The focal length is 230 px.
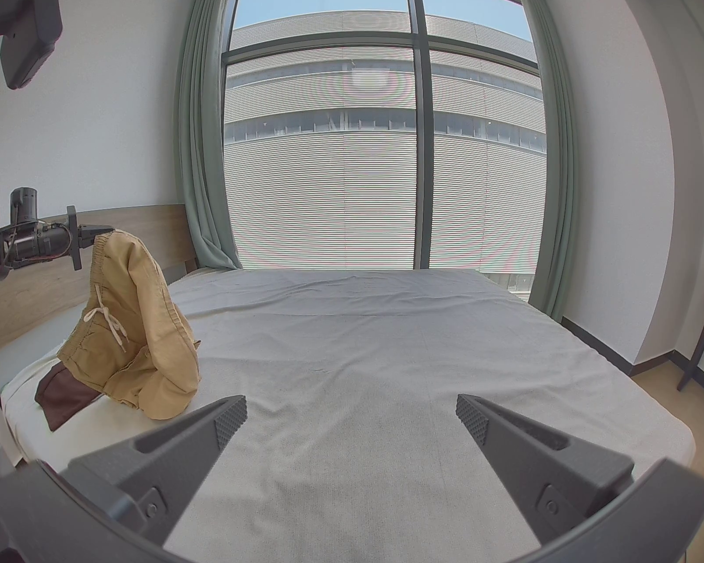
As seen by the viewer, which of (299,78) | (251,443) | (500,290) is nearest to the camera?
(251,443)

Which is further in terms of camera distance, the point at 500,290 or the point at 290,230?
the point at 290,230

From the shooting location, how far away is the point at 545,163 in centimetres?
125.2

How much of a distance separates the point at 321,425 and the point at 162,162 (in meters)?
1.764

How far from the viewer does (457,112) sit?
1.214 metres

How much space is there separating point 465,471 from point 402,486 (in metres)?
0.100

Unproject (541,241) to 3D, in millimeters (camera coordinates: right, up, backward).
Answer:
(1369, 289, -1341)

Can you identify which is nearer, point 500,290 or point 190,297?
point 190,297

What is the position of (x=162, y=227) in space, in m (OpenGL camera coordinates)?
(-1.175, 0.339, -1.137)

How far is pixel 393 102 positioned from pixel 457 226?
95.9cm

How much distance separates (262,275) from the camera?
4.364 feet

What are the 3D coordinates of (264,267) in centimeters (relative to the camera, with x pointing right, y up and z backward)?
(-62.9, 10.0, -157.3)

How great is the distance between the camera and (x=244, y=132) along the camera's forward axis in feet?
4.297

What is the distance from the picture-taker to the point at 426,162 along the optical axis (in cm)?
129.3

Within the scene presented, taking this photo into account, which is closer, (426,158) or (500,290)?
(500,290)

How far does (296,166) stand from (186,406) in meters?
1.453

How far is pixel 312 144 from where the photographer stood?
1361mm

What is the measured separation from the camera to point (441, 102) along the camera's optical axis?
3.937 feet

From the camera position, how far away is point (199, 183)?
1.242 meters

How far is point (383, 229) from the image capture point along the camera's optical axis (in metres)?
1.544

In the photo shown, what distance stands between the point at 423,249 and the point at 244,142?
1.434 m

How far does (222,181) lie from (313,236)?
71.6 centimetres

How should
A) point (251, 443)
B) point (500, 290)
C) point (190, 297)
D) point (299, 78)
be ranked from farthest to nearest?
point (299, 78) → point (500, 290) → point (190, 297) → point (251, 443)
